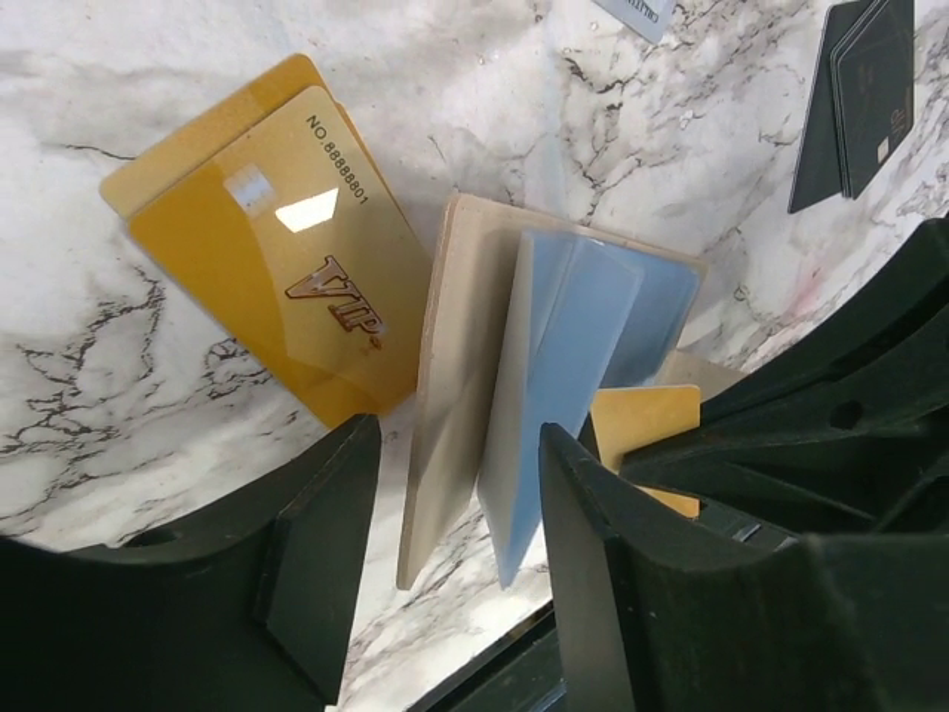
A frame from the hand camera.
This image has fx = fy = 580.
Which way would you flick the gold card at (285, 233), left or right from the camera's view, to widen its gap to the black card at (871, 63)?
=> left
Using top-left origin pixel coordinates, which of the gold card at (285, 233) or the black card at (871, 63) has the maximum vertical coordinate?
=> the gold card
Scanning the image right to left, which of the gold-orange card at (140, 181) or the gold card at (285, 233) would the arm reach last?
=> the gold-orange card
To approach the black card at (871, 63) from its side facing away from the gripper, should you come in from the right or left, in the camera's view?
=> right
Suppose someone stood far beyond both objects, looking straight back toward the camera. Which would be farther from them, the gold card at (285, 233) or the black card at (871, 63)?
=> the gold card
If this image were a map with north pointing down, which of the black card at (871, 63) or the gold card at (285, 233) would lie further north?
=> the gold card
